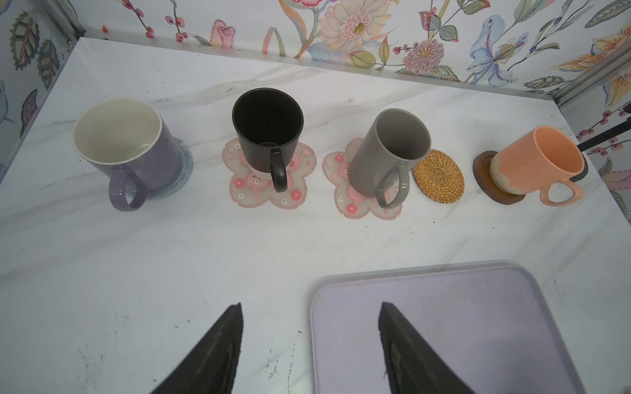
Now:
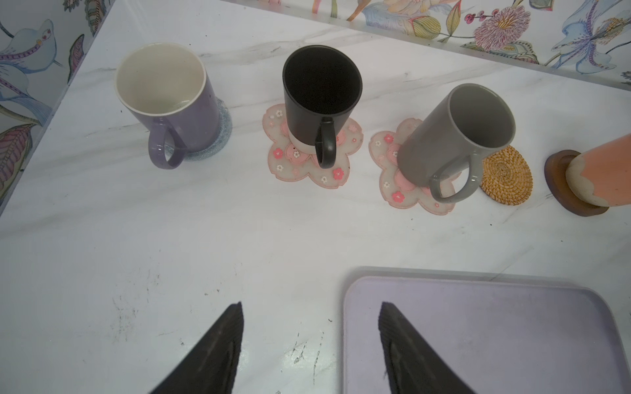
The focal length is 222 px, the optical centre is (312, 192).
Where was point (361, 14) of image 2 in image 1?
[306, 52]
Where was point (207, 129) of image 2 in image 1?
[168, 169]
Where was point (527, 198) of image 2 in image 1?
[461, 195]
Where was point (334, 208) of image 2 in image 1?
[295, 226]
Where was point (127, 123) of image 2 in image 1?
[87, 172]
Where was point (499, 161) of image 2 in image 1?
[435, 167]
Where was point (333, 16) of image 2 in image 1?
[282, 55]
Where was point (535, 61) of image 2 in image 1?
[457, 80]
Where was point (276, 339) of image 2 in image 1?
[249, 358]
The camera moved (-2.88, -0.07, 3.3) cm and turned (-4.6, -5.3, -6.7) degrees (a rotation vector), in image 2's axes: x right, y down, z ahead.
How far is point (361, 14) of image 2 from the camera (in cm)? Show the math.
Same point in image 1: (306, 52)
Lens distortion: small, but non-square pixels can throw off triangulation
Depth ≈ 43.6 cm
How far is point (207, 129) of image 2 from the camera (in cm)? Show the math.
Same point in image 1: (168, 169)
Lens distortion: small
With the camera's turn undone = (168, 169) rotated by (4.6, 5.3, 6.7) degrees = (198, 138)
Parallax in x = 198 - 207 = -9 px, too small to triangulate
Depth ≈ 26.7 cm
